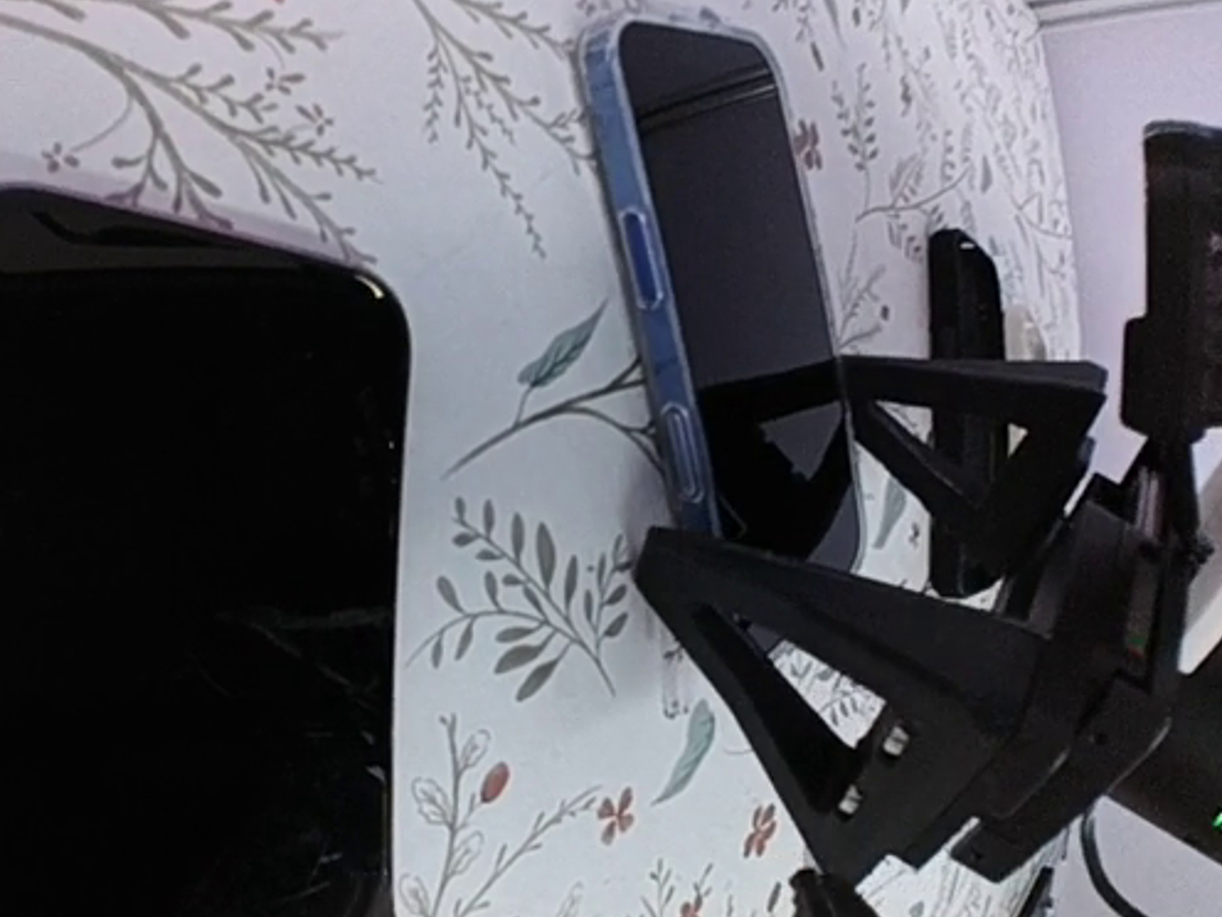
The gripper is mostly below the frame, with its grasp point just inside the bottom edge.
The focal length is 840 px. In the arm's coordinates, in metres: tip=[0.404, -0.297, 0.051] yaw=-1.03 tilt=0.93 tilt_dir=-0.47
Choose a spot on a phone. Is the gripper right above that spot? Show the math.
Phone: at (686, 94)
Going straight down, the gripper lands at: (397, 825)
Offset right in the picture ≈ 0.076 m
Offset up in the picture ≈ 0.140 m
Picture right, in the arm's axes = (cos(yaw), sin(yaw)) = (cos(-1.03), sin(-1.03)) = (0.515, -0.857)
Picture up, in the arm's axes = (-sin(yaw), cos(yaw)) = (0.857, 0.515)
Move = offset right × picture right + offset up × picture up = 0.076 × (0.515, -0.857) + 0.140 × (0.857, 0.515) = (0.159, 0.007) m
New position = tip + move = (0.404, -0.297) + (0.159, 0.007) = (0.563, -0.290) m
Distance to move = √(0.159² + 0.007²) = 0.159 m
Lined up (within 0.02 m)? 0.159 ≥ 0.02, so no
